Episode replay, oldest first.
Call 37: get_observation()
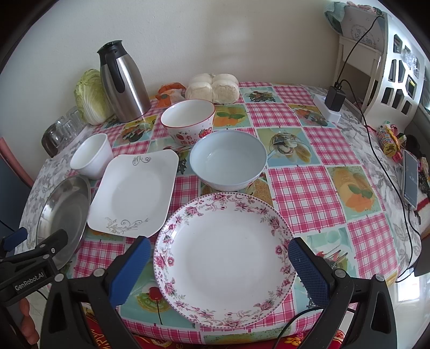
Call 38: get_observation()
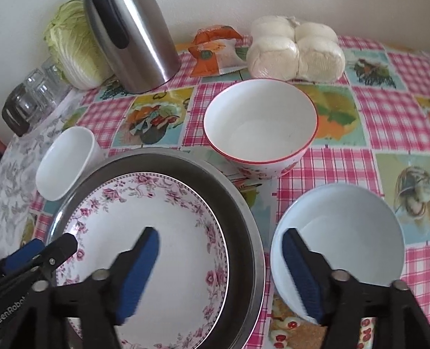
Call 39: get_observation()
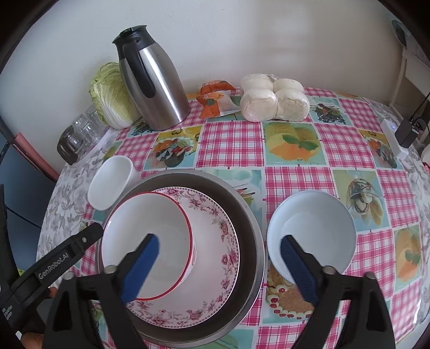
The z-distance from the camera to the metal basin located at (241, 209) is 18.4 centimeters.
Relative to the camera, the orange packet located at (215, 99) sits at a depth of 33.1 centimeters.
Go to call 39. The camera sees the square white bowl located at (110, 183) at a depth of 29.7 centimeters.
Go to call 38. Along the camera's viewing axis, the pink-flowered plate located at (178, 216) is 20.5 centimeters out.
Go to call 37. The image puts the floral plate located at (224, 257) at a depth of 20.6 centimeters.
